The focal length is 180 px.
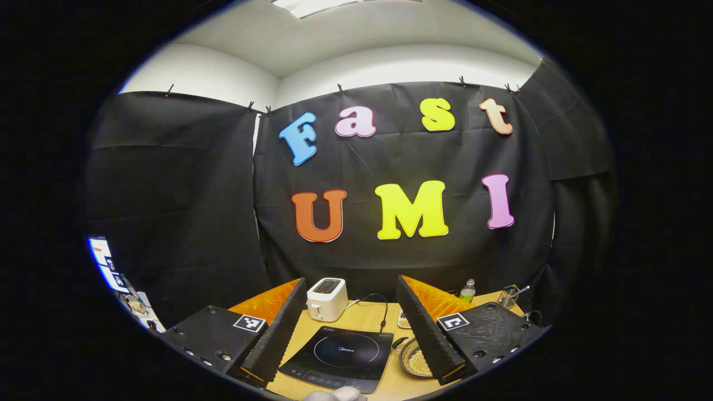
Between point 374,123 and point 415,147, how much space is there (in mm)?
258

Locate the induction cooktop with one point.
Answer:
(338, 358)

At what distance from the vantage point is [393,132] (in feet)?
2.635

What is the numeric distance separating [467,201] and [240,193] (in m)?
1.179

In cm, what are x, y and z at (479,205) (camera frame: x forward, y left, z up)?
(67.6, -57.2, -1.4)

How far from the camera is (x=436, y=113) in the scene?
0.746 meters

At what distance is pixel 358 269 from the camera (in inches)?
33.00

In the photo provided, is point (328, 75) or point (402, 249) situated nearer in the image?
point (402, 249)

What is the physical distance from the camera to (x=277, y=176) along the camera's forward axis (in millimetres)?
959

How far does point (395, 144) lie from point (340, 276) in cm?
80.5

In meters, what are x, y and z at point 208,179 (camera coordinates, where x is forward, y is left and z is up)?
(0.691, 0.763, 0.142)

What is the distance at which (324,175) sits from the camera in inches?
34.96

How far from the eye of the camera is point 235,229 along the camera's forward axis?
800 millimetres

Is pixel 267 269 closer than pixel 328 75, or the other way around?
pixel 267 269

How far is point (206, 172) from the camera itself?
26.73 inches

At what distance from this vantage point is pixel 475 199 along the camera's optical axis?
2.242 feet

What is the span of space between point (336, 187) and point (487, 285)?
97.5cm

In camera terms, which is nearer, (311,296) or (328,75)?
(311,296)
